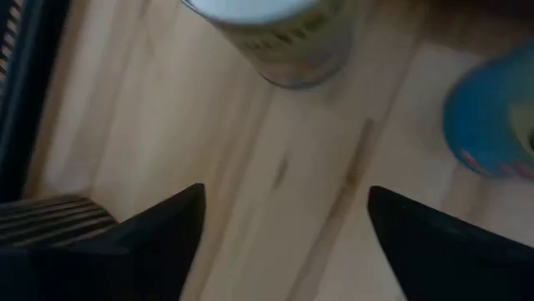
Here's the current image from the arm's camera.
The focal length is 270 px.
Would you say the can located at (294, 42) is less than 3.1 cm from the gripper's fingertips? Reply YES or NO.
NO.
